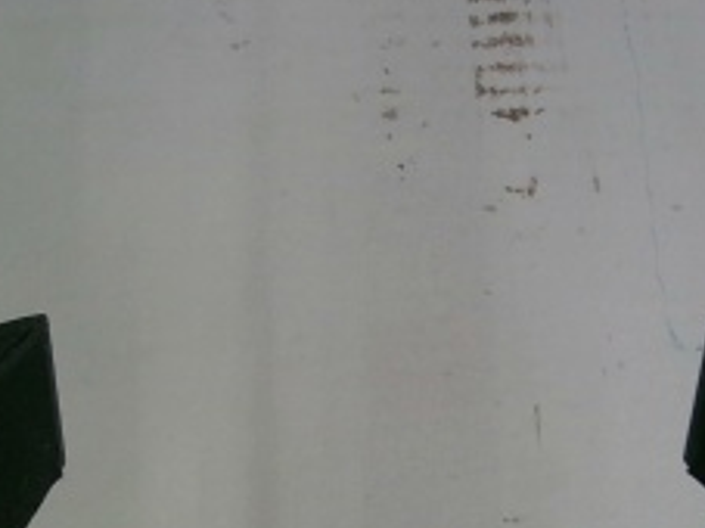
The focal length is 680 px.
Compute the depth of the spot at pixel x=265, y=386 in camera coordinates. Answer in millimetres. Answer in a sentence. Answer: In camera coordinates, the spot at pixel x=265, y=386 has a depth of 254 mm.
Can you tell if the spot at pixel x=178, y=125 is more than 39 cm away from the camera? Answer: no
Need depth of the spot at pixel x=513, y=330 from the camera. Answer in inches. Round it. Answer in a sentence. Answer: The spot at pixel x=513, y=330 sits 11 in from the camera.
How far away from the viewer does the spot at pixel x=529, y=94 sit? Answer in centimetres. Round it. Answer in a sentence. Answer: From the viewpoint of this photo, the spot at pixel x=529, y=94 is 30 cm away.
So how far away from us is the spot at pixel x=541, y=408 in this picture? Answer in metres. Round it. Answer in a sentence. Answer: Looking through the camera, the spot at pixel x=541, y=408 is about 0.28 m away.
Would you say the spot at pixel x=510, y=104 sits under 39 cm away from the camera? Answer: yes
